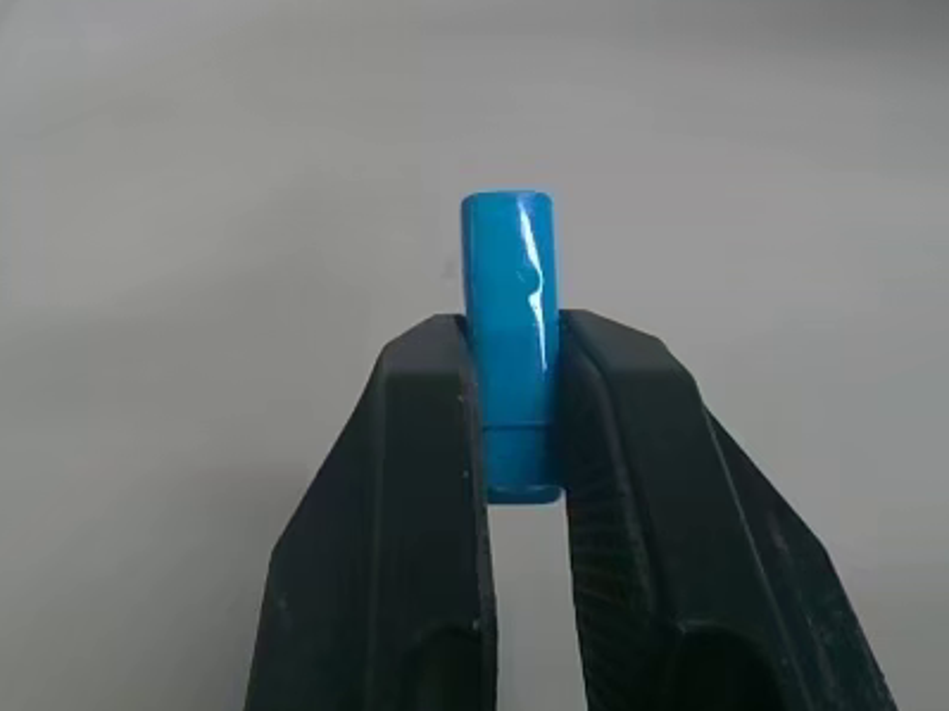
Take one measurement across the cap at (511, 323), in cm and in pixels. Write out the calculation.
True span ≈ 3.1 cm
Opposite edges: (506, 190), (520, 502)
Span in the image = √((520 - 506)² + (502 - 190)²) = 312 px
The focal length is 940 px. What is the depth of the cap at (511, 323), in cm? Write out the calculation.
Depth = focal length × true span / span in the image = 940 × 3.1 / 312 = 9.3 cm
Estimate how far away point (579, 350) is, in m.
0.086
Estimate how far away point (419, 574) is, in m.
0.062
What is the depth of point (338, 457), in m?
0.074
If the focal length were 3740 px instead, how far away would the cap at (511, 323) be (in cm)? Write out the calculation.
Depth = focal length × true span / span in the image = 3740 × 3.1 / 312 = 37.2 cm
